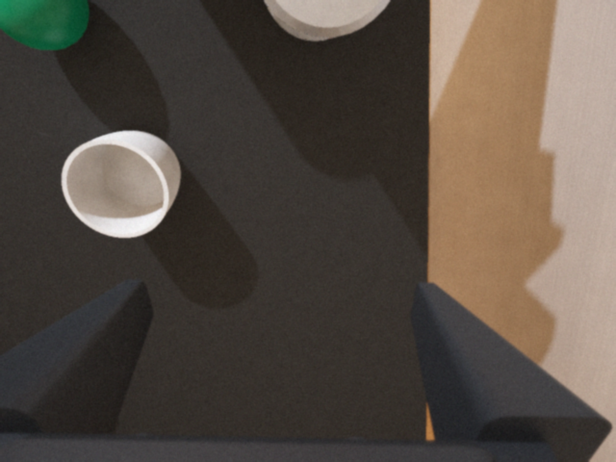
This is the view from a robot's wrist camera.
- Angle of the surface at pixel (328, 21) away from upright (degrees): 90
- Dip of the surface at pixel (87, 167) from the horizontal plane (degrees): 85
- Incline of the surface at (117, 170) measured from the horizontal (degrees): 0
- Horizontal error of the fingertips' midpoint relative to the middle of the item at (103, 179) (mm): 121
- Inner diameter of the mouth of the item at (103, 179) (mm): 66
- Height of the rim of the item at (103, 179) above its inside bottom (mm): 48
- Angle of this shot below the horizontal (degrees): 66
